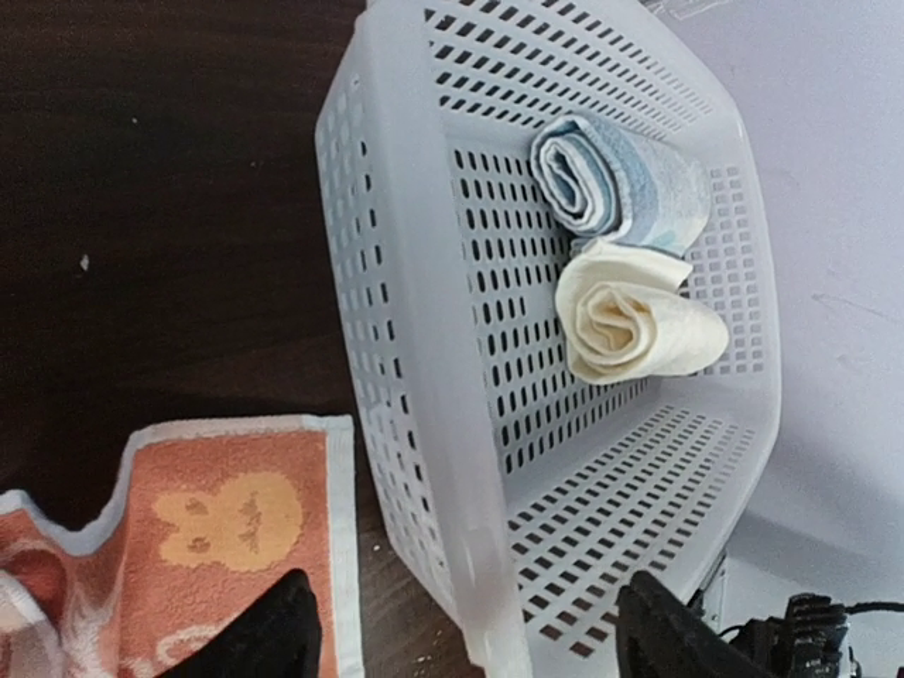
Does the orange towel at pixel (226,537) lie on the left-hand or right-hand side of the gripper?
Left
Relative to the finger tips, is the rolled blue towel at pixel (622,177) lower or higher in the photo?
Higher
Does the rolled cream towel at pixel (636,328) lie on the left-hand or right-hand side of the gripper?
Right
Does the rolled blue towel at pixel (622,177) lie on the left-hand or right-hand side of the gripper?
Right
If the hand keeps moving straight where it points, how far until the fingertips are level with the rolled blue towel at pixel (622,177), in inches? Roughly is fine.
7 in
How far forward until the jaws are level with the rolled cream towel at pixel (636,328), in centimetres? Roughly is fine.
16 cm
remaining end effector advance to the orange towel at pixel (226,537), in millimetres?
43 mm
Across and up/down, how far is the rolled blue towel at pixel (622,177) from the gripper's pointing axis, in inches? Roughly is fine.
3 in right; 3 in up
